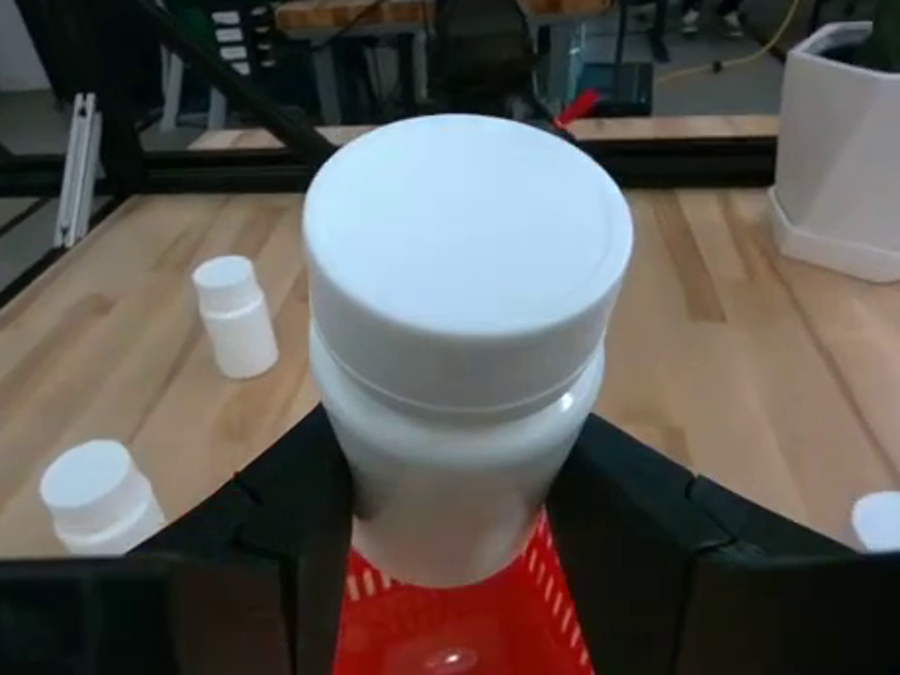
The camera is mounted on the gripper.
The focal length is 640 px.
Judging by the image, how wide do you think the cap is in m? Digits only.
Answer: 0.031
